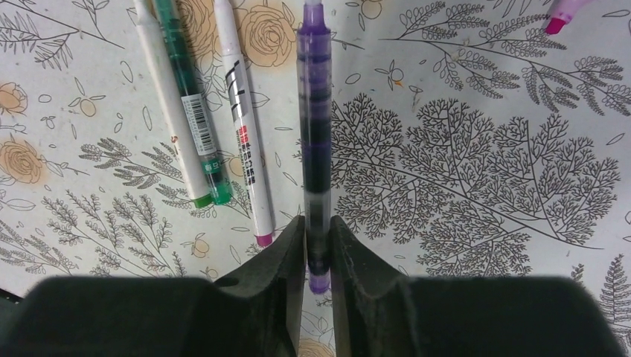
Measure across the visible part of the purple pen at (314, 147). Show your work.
Real span ≈ 1.0 cm
Opposite edges: (301, 147), (330, 147)
Span in pixels = 330 − 301 = 29 px
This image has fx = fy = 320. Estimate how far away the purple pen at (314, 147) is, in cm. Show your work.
Distance = focal length × real span ÷ span in pixels = 320 × 1.0 ÷ 29 = 11.0 cm
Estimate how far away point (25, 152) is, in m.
0.190
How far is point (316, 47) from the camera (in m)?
0.099
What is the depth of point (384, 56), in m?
0.145
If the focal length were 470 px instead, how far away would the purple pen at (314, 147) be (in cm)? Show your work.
Distance = focal length × real span ÷ span in pixels = 470 × 1.0 ÷ 29 = 16.2 cm
